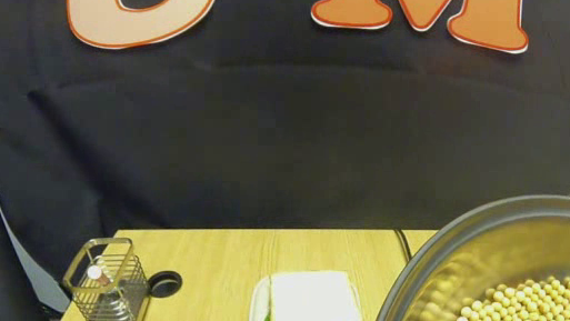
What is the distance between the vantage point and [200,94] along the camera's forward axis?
0.560 meters

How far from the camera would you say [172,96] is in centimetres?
56.1

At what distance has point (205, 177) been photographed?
25.06 inches

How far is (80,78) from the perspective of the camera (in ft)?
1.753

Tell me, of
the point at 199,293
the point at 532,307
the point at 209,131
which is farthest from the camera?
the point at 209,131

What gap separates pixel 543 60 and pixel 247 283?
0.613 m

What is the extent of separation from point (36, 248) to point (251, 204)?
529mm

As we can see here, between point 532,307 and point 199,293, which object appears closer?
point 532,307

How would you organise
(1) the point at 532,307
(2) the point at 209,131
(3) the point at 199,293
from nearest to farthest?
(1) the point at 532,307
(3) the point at 199,293
(2) the point at 209,131

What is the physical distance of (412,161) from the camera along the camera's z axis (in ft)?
1.957

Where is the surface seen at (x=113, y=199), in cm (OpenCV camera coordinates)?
(-35.7, 7.3, 67.2)

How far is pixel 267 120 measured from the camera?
57.7 cm

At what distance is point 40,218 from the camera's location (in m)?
0.629

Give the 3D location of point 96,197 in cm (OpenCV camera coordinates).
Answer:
(-39.7, 6.4, 66.5)

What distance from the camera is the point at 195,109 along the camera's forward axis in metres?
0.572

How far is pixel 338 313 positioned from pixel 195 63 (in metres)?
0.458

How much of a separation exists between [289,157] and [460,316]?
45.9cm

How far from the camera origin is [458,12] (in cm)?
43.0

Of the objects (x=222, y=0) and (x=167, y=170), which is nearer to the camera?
(x=222, y=0)

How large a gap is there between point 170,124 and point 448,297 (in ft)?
1.745

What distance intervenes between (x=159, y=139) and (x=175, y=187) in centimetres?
11.4

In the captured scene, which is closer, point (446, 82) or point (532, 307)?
point (532, 307)

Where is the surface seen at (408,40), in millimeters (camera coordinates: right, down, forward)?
(174, -214, 479)
